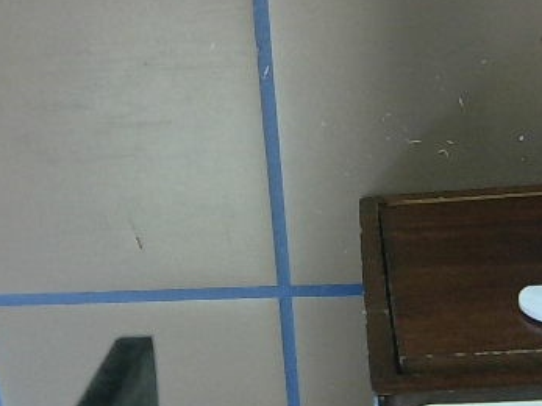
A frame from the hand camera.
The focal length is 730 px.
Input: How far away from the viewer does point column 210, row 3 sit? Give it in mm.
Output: 459 millimeters.
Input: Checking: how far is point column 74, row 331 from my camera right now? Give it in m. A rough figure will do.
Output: 0.57 meters.
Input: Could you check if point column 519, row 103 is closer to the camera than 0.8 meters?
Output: Yes.
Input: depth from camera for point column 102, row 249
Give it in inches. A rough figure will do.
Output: 21 inches.
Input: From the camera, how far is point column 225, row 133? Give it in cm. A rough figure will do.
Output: 49 centimeters.
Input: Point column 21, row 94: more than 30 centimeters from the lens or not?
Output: Yes.
